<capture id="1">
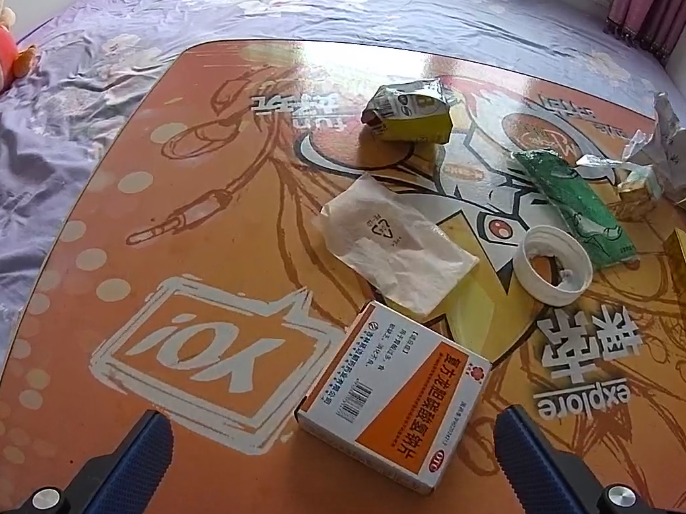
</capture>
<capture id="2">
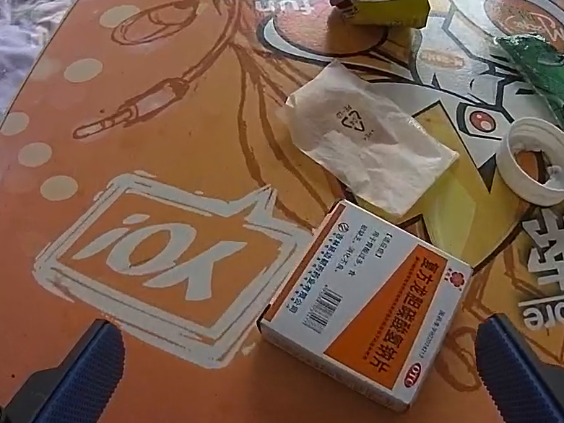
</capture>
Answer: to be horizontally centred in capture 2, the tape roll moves left.
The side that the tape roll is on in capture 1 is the right.
